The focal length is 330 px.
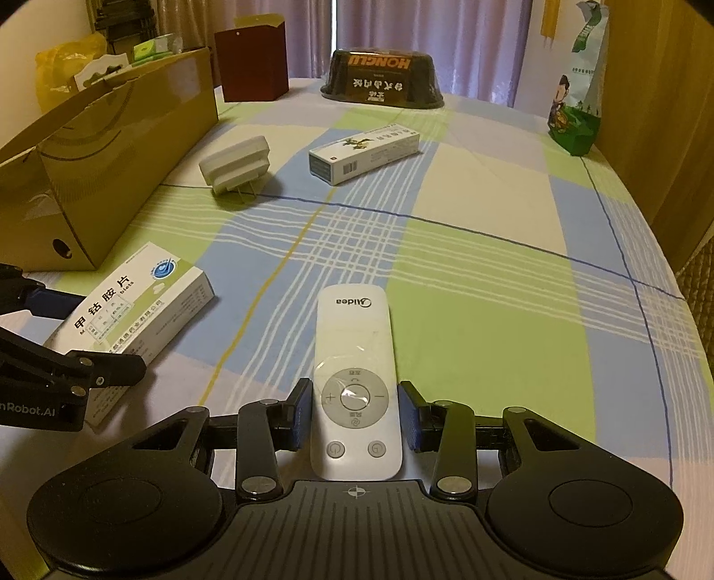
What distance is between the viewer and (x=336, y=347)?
0.505 ft

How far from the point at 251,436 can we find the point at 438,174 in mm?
321

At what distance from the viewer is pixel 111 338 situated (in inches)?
6.23

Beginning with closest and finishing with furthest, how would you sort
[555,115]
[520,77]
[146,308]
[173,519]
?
[173,519]
[146,308]
[555,115]
[520,77]

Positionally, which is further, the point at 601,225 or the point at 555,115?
the point at 555,115

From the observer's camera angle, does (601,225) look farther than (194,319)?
Yes

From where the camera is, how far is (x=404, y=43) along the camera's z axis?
1094 millimetres

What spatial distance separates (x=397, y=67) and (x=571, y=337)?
466 mm

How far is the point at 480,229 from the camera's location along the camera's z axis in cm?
26.5

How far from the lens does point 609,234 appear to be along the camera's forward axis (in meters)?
0.277

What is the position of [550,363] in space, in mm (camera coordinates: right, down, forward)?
(123, 35, 183)

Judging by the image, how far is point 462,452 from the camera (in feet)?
0.228

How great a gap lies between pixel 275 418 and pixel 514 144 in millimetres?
476

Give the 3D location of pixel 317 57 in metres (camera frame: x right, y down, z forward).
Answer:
(-0.178, -1.165, 1.220)

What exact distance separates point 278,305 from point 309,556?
0.179m

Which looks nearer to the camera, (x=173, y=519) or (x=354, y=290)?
(x=173, y=519)

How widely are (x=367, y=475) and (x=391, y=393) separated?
37 mm

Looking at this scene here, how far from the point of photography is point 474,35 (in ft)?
3.134

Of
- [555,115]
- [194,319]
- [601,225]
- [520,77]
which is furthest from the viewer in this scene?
[520,77]

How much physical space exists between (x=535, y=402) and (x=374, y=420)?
0.103 meters

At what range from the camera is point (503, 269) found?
23.6cm

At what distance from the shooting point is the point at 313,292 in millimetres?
217

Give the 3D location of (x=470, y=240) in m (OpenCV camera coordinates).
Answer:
(0.092, -0.055, 0.255)
